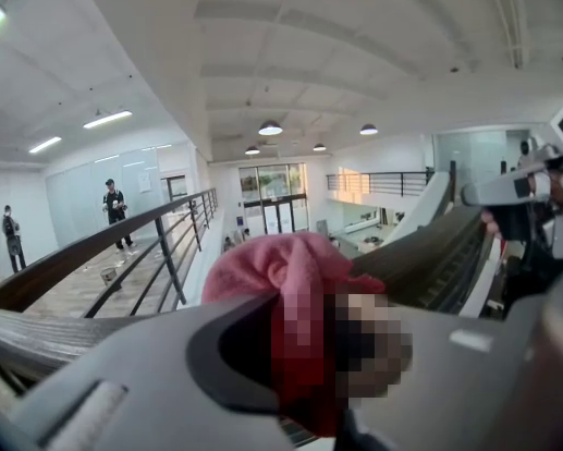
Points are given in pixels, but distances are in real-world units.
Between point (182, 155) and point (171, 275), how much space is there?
5753 millimetres

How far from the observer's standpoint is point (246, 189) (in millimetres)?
7500

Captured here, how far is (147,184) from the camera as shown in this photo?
11.318ft

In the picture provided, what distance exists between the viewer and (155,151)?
3.342 m

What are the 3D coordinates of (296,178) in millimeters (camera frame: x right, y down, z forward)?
(792, -2481, 8275)

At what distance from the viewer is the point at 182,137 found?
357.3cm

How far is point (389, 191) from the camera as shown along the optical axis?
5.193 meters

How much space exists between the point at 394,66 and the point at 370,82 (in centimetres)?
97.6

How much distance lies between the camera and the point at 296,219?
890.3cm

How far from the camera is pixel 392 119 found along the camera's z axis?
3.937m

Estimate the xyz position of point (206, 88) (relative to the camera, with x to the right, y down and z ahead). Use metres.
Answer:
(-1.906, -3.279, 3.015)

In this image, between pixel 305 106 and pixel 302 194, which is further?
pixel 302 194

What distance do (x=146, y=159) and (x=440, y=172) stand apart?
737.7 cm

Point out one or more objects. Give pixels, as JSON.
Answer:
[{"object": "handrail", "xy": [26, 328]}, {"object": "pink cloth", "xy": [277, 270]}]

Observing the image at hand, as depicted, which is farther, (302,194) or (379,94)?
(302,194)

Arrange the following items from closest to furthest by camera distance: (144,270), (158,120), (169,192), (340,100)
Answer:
(144,270) < (158,120) < (340,100) < (169,192)

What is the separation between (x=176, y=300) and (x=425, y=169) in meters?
6.327

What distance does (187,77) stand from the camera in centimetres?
175.9
